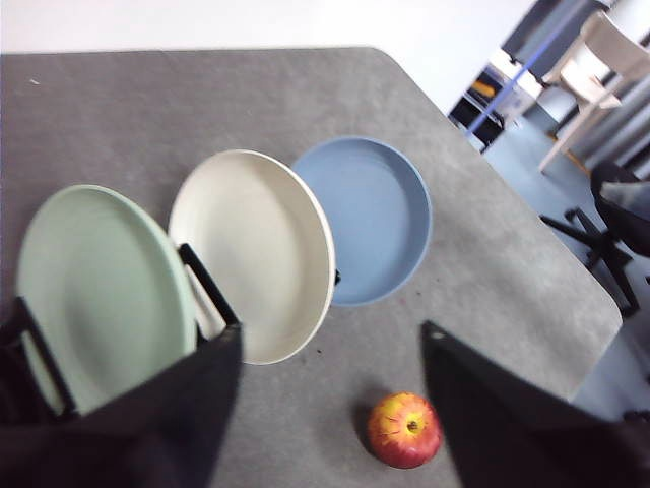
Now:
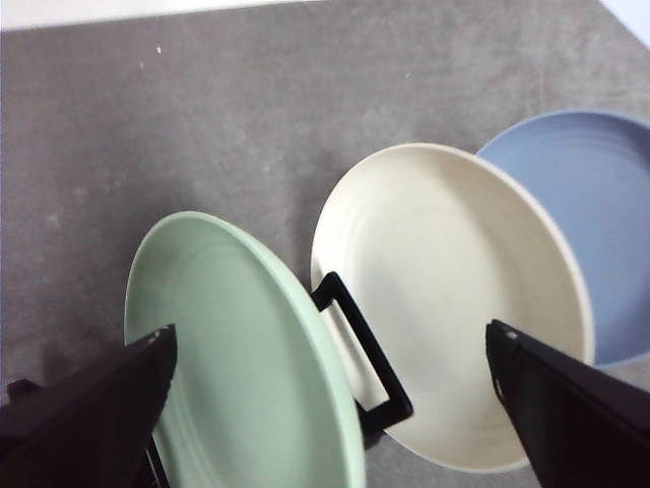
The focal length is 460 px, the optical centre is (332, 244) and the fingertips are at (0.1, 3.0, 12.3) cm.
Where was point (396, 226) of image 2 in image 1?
[229, 209]
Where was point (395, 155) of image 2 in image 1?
[224, 158]
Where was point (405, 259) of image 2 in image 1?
[237, 232]
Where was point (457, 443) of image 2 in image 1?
[272, 350]
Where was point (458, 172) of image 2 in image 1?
[266, 170]
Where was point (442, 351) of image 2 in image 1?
[262, 293]
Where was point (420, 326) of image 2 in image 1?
[249, 278]
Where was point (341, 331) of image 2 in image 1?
[192, 287]
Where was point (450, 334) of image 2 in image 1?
[267, 281]
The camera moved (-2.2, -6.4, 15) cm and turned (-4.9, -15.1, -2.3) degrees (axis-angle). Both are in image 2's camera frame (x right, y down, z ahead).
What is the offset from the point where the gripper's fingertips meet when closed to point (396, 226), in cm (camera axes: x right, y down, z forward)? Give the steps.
Same point in image 1: (229, 209)
Lens distortion: small
Corrected for the turn = (229, 209) rotated by (4.9, 15.1, 2.3) degrees = (354, 168)
Parallax in y = 168 - 226 = -58 px
Pixels from centre = 168 - 244 = -76 px
Depth = (focal length · move down - pixels from centre · move ahead) / parallax = (460 · (-6.4) - (-76) · 15) / (-58) = (-2944 - (-1140)) / (-58) = -1804 / (-58) = 31.1 cm
Right of the camera = (x - centre x) · depth / focal length = (396 - 332) · 31.1 / 460 = 4.3 cm
Down from the camera = (y - centre y) · depth / focal length = (226 - 244) · 31.1 / 460 = -1.2 cm
From the fingertips = (right, down, depth) - fingertips = (4.3, -1.2, 31.1) - (0.1, 3.0, 12.3) = (4.2, -4.2, 18.8) cm
Between the fingers? no
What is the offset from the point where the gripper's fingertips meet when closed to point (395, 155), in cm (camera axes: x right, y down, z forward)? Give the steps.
Same point in image 1: (224, 158)
Lens distortion: small
Corrected for the turn = (224, 158) rotated by (4.9, 15.1, 2.3) degrees = (351, 117)
Parallax in x = 351 - 395 = -44 px
Pixels from centre = 351 - 332 = 19 px
Depth = (focal length · move right - pixels from centre · move ahead) / parallax = (460 · (-2.2) - 19 · 15) / (-44) = (-1012 - 285) / (-44) = -1297 / (-44) = 29.5 cm
Right of the camera = (x - centre x) · depth / focal length = (395 - 332) · 29.5 / 460 = 4.0 cm
Down from the camera = (y - centre y) · depth / focal length = (155 - 244) · 29.5 / 460 = -5.7 cm
From the fingertips = (right, down, depth) - fingertips = (4.0, -5.7, 29.5) - (0.1, 3.0, 12.3) = (3.9, -8.7, 17.2) cm
Between the fingers? no
